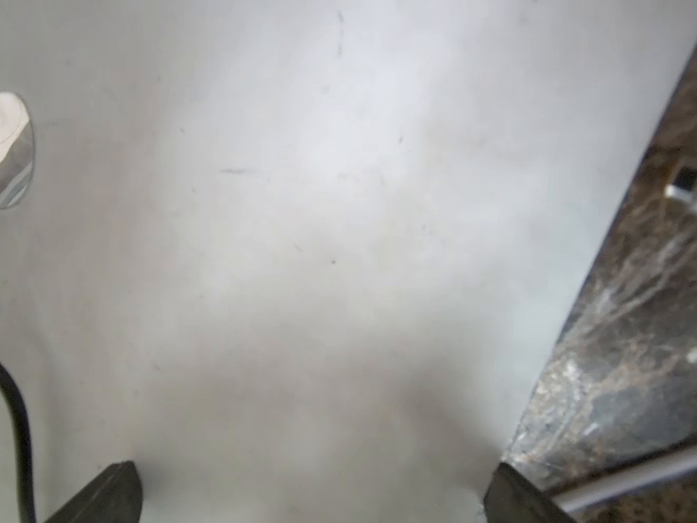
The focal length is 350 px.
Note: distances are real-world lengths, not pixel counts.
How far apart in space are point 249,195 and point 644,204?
0.334 feet

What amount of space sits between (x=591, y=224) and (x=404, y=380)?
5.4 centimetres

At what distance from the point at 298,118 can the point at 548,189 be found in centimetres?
5.9

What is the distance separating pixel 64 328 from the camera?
0.277ft

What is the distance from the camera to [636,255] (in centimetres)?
10.4

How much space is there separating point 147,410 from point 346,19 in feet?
0.335

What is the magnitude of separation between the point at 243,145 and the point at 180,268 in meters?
0.032

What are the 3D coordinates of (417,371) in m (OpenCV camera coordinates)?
(0.016, 0.025, 0.088)

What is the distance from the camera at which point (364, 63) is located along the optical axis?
8.4cm

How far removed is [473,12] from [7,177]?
0.119 metres

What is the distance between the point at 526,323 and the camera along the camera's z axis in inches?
3.49

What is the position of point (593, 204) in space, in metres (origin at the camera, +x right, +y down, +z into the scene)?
(0.054, -0.012, 0.088)

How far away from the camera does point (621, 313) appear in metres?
0.105

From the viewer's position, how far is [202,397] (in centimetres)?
8.6

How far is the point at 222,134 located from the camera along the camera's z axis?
0.083 metres

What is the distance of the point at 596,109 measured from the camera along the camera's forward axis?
87mm

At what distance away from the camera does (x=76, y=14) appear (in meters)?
0.081

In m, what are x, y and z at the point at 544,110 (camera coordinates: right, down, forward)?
(0.042, -0.031, 0.086)
